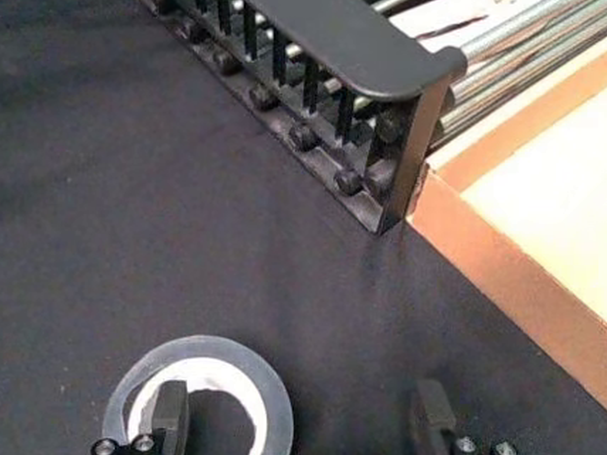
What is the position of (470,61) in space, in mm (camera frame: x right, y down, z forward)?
(55, -55, 186)

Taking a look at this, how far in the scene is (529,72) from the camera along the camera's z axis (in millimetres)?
232

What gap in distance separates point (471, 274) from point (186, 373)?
0.117 m

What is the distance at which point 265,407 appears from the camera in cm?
17.4

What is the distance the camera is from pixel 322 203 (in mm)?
246

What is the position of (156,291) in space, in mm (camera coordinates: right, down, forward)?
(-59, 25, 220)

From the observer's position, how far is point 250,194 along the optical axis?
247mm

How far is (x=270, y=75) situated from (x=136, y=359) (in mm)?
137

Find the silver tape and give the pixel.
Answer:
(197, 417)

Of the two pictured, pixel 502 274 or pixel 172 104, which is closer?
pixel 502 274

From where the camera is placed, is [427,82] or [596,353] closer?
[427,82]

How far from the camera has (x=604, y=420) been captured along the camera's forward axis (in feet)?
0.646

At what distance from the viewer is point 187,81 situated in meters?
0.287

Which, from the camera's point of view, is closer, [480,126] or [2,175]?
[480,126]

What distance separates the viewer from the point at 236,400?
196 millimetres

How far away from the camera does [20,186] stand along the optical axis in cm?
24.8

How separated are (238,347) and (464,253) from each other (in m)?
0.097

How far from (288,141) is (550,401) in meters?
0.150
